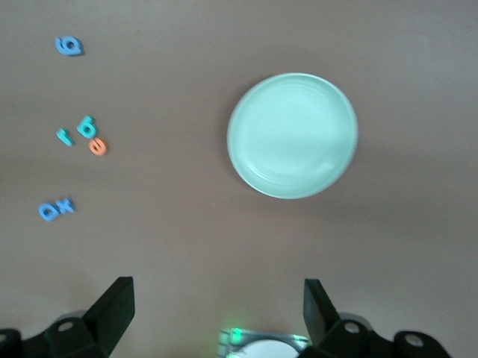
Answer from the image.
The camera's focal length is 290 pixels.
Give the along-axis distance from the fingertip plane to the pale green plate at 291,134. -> approximately 31.6 centimetres
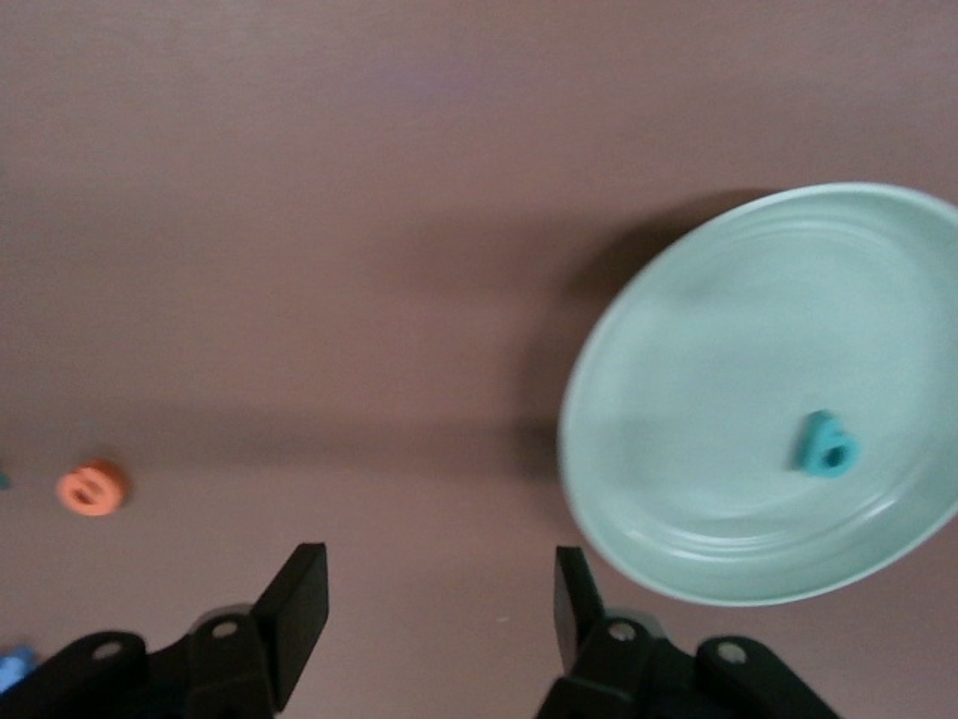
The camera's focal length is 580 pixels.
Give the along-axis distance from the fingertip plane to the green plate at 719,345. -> approximately 9.6 centimetres
